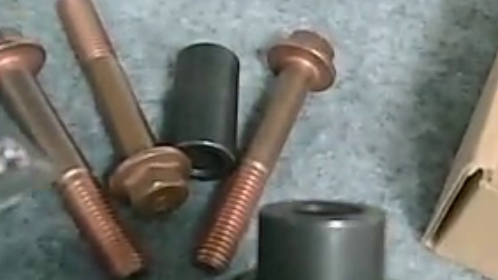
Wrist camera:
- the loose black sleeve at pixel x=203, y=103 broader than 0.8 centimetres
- yes
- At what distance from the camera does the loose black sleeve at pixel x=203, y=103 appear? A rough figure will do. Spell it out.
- twenty centimetres
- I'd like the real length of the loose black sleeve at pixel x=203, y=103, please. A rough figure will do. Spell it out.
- four centimetres
